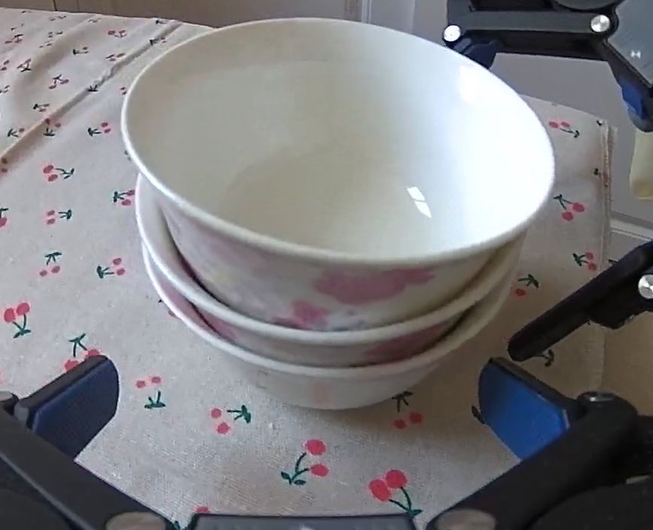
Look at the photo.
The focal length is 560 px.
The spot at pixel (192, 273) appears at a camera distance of 13.5 centimeters.
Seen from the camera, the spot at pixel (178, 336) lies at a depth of 19.9 centimeters.
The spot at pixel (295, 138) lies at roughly 17.9 centimeters from the camera.
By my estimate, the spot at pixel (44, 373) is 18.4 centimeters from the camera.
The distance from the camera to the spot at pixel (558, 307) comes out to 16.4 centimeters.
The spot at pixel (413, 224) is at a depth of 17.9 centimeters.
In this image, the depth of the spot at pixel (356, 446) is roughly 17.3 centimeters.
